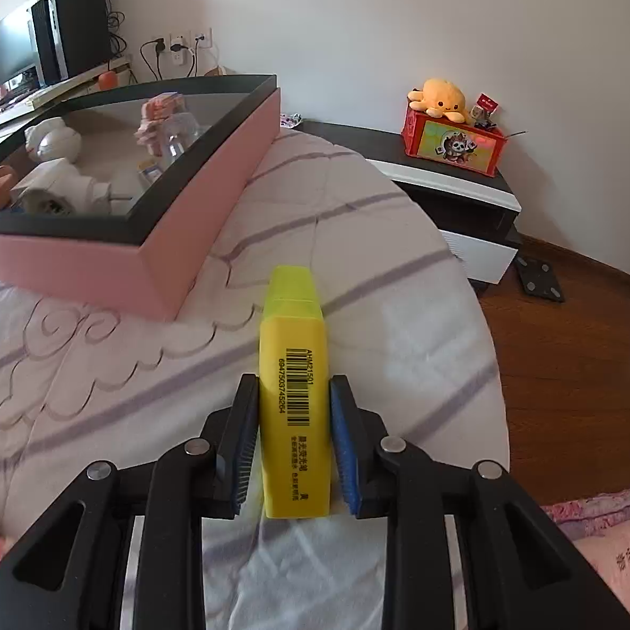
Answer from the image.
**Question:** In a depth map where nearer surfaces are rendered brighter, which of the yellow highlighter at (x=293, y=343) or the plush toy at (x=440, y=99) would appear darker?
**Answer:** the plush toy

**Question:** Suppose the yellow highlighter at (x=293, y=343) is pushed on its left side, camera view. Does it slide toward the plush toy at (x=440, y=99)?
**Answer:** yes

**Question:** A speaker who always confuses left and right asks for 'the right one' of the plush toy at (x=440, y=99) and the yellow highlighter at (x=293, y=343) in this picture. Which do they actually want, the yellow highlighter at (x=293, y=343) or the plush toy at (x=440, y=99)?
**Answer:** the yellow highlighter

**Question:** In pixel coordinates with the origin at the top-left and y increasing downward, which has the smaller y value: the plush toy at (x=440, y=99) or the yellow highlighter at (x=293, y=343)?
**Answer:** the plush toy

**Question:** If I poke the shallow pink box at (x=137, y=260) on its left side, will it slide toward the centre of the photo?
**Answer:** yes

